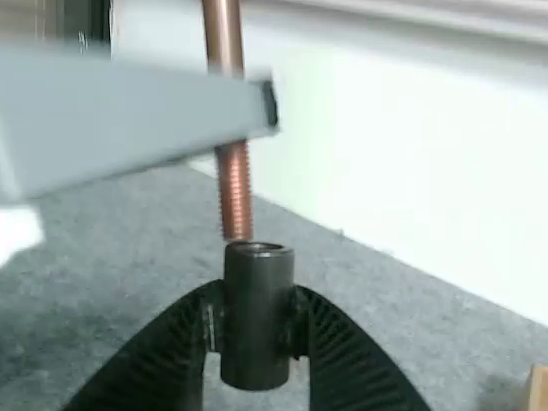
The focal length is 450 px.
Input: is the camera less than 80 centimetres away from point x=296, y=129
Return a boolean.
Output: True
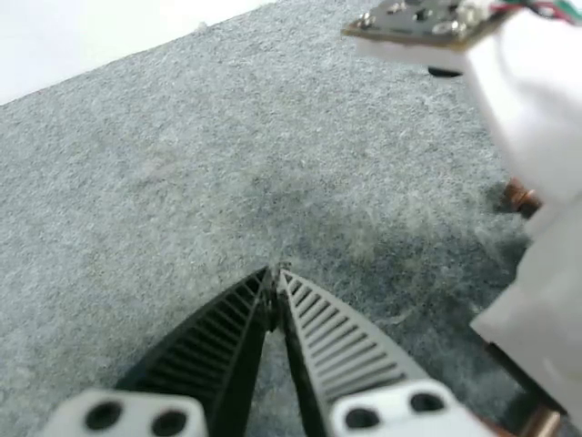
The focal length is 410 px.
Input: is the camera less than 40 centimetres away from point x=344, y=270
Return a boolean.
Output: True
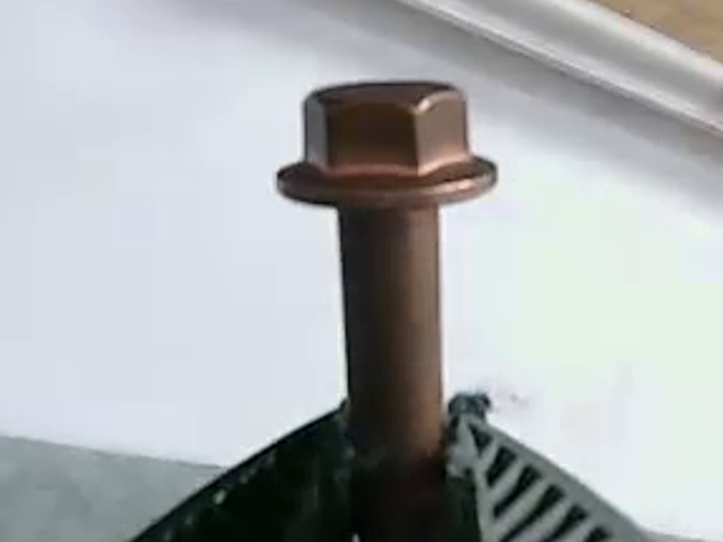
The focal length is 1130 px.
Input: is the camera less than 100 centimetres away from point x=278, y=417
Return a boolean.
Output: True
